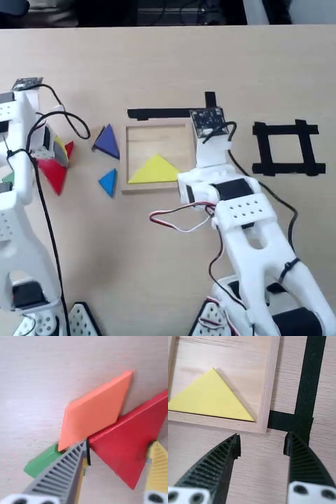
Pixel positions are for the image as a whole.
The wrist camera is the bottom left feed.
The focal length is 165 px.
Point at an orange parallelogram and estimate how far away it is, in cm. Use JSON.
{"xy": [94, 414], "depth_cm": 10.7}
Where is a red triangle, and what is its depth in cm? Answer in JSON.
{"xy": [130, 441], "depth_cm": 11.7}
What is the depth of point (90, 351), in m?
0.092
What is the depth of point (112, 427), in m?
0.111
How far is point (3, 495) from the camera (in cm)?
15.0
